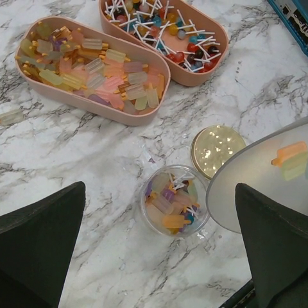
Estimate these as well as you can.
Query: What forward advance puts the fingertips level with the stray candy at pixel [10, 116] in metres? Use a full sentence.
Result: Along the tool axis, the stray candy at pixel [10, 116] sits beyond the tool tip by 0.166 metres.
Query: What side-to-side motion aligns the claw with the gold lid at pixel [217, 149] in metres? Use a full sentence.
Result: I need to move sideways to line up with the gold lid at pixel [217, 149], and the move is 0.073 metres to the right.
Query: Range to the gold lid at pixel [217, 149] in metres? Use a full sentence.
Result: The gold lid at pixel [217, 149] has a depth from the camera of 0.362 metres.
